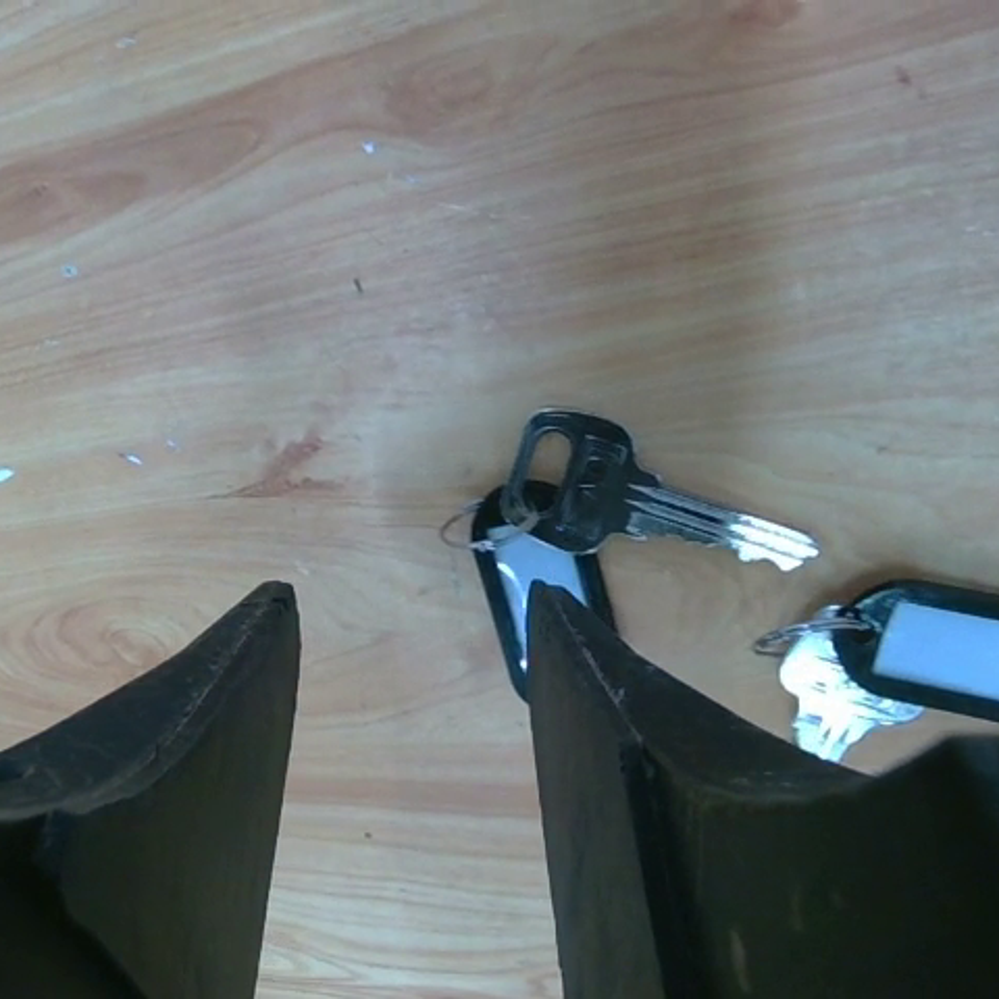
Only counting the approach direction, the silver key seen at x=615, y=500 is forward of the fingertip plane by 0.017 meters.
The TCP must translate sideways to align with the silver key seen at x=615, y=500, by 0.041 meters right.
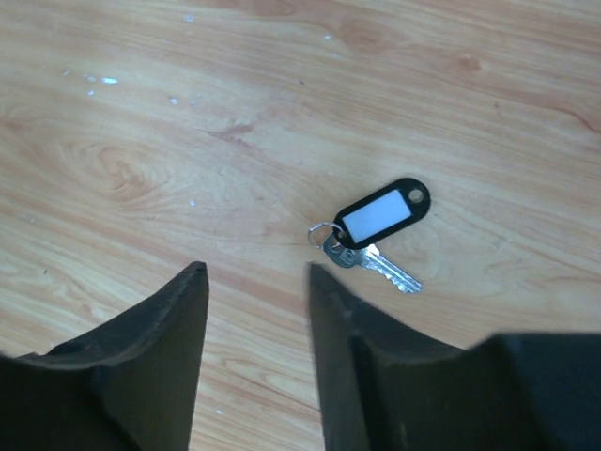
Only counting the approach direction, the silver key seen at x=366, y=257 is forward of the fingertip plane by 0.035 meters.
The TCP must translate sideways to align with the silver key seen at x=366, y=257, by 0.060 meters right.
